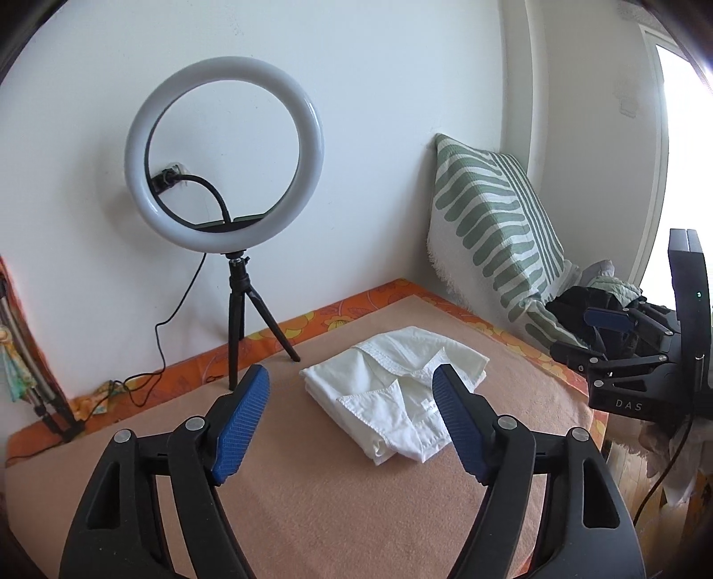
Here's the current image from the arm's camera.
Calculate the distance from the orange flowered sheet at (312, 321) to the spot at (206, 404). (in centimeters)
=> 28.5 cm
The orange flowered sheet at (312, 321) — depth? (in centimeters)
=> 58.1 cm
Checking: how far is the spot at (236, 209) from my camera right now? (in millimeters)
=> 404 mm
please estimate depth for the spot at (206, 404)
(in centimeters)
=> 36.5 cm
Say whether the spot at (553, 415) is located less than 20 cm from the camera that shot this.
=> no
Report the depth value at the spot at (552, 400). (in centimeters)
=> 36.9 cm
